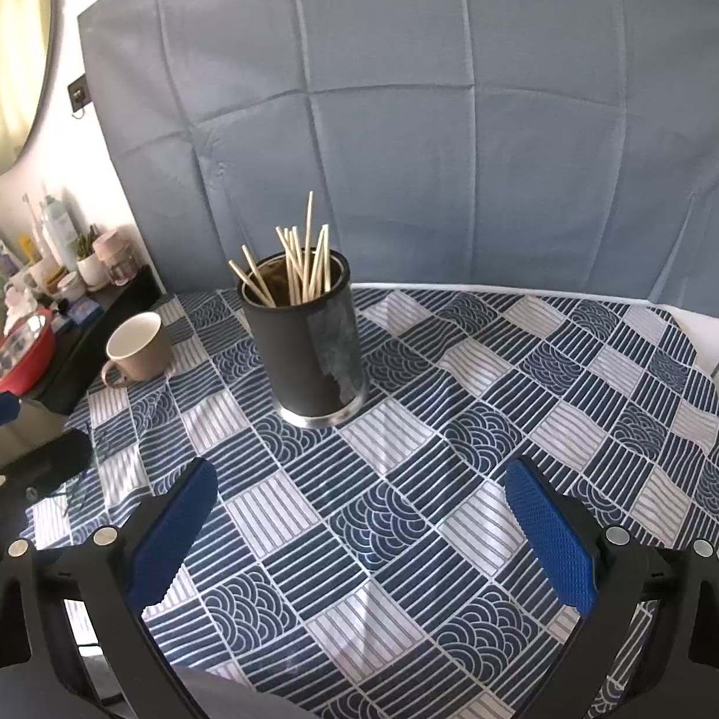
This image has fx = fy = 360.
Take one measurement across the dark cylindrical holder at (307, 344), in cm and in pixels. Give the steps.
Actual size ≈ 10.0 cm
Edges: (262, 361), (357, 330)
Size in the image = √((357 − 262)² + (361 − 330)²) = 100 px
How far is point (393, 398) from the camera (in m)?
0.419
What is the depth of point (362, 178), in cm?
44.4
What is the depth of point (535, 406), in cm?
38.3
